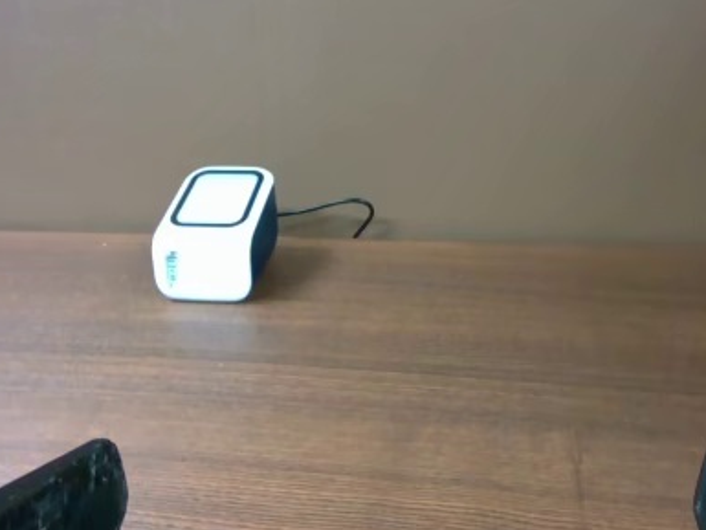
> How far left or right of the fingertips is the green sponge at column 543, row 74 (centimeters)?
Green sponge not visible.
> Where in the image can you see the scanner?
column 217, row 233
